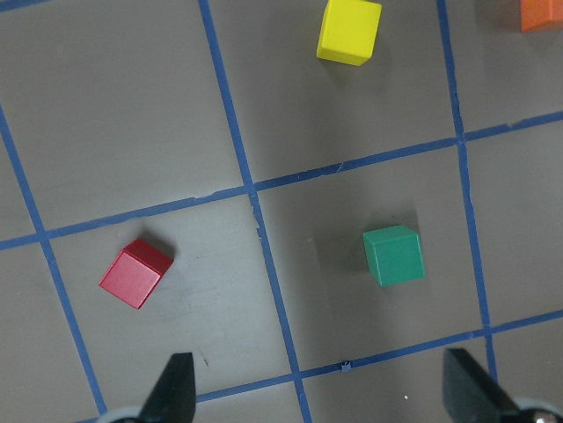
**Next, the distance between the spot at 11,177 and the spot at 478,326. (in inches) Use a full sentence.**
The distance separating the spot at 11,177 and the spot at 478,326 is roughly 22.4 in.

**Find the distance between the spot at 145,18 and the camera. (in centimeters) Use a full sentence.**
The spot at 145,18 lies at roughly 42.2 cm from the camera.

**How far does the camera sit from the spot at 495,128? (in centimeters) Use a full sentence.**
From the lens, the spot at 495,128 is about 45.7 cm away.

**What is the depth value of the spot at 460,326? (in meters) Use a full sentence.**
Looking through the camera, the spot at 460,326 is about 0.499 m away.

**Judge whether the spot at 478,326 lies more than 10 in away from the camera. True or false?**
true

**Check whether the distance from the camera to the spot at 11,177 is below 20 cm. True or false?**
false

